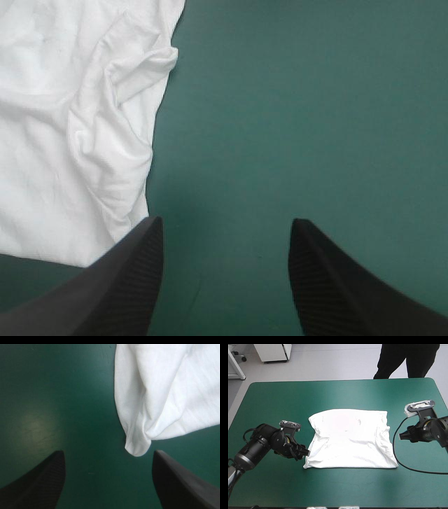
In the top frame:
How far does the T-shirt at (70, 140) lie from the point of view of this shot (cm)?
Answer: 30.2 centimetres
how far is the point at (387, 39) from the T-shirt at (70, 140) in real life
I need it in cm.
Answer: 34.4 centimetres
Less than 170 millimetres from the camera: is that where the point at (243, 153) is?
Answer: no
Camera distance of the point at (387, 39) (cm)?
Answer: 38.5 centimetres
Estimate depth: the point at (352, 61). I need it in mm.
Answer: 374 millimetres
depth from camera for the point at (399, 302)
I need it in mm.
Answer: 73 millimetres
